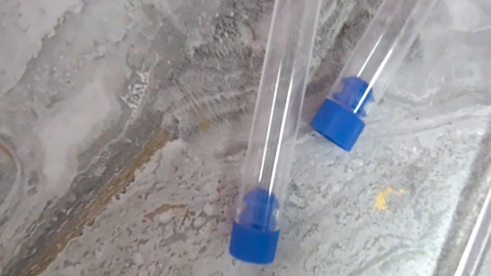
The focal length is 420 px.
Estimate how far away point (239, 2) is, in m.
0.139
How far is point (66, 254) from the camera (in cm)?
14.3
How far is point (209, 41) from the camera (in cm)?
14.0
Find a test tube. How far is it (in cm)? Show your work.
Position in the image: (269, 182)
Edges: (271, 19), (316, 28)
Size in the image = √((316 - 271)² + (28 - 19)²) = 46 px
Physical size ≈ 1.5 cm
Distance = focal length · physical size / size in the image = 420 · 1.5 / 46 = 13.7 cm
